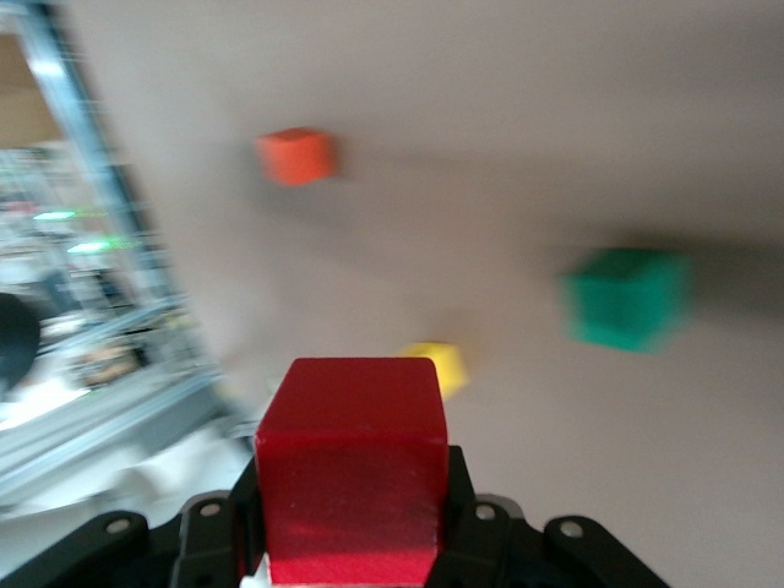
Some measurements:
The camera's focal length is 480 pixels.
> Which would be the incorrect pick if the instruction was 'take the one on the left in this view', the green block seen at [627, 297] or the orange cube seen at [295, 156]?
the green block
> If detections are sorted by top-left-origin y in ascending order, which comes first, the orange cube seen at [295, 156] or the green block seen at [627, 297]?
the orange cube
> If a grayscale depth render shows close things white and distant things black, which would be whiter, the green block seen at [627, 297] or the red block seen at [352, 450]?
the red block
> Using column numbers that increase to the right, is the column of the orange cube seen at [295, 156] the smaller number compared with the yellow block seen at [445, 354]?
yes
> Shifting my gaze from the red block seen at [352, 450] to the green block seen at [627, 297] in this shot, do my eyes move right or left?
right
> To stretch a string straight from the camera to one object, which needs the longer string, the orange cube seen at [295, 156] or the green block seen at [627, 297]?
the orange cube
